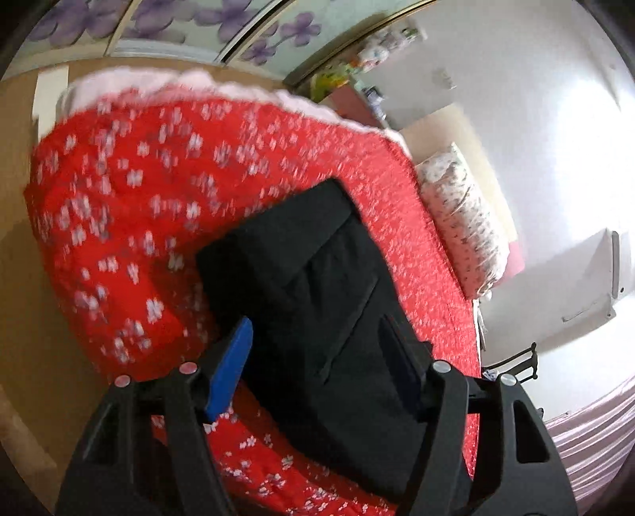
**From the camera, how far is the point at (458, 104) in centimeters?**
139.6

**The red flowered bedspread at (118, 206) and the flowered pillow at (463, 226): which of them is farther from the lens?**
flowered pillow

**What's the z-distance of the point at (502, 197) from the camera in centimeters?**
148.4

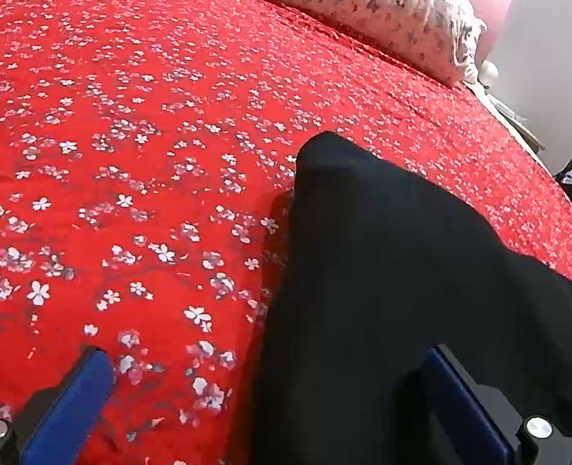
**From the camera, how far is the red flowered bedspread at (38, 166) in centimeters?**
17.4

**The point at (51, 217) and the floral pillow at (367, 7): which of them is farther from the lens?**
floral pillow at (367, 7)

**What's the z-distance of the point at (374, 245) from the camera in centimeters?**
14.3

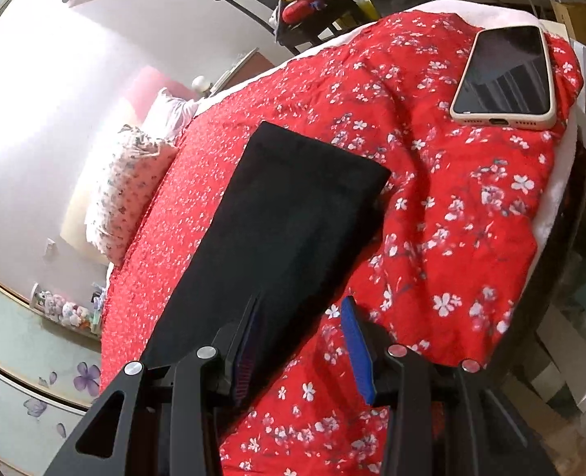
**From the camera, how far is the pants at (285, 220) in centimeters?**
17.0

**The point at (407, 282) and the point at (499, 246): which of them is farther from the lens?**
point at (407, 282)

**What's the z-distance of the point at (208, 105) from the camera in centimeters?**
119.2

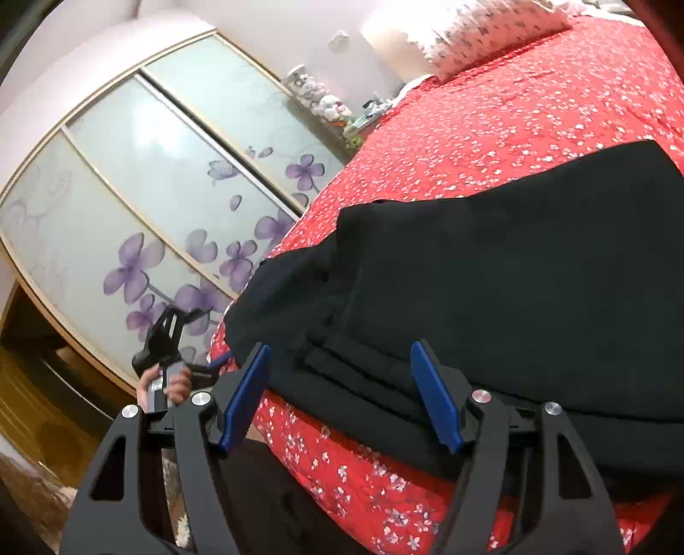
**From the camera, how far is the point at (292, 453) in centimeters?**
19.1

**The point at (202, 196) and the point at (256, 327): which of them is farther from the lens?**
point at (202, 196)

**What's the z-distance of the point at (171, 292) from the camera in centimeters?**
139.0

